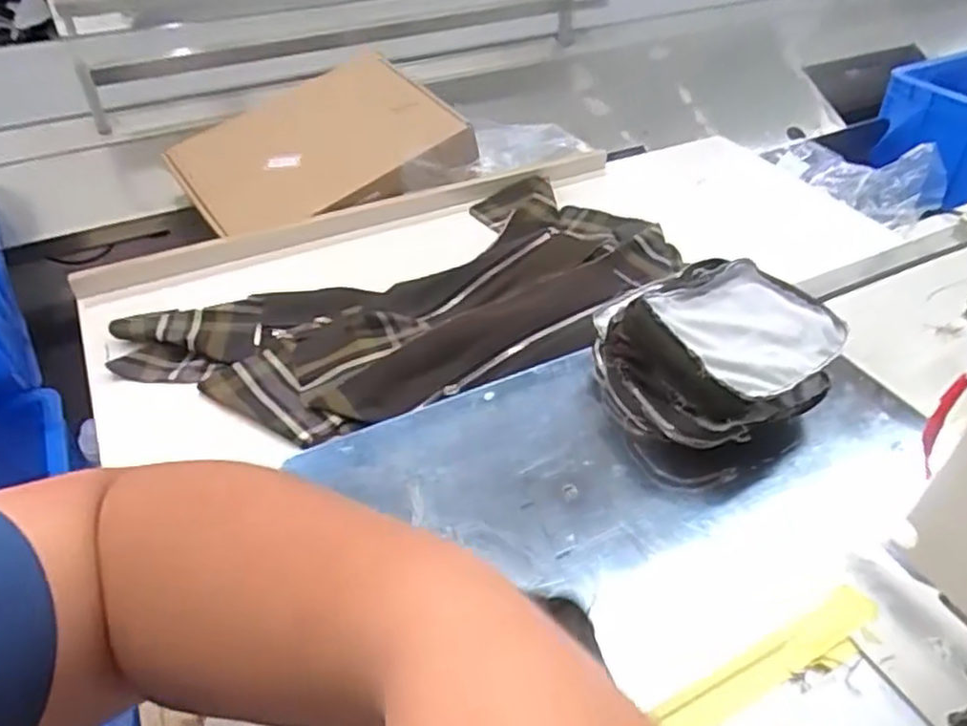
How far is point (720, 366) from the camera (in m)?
0.51
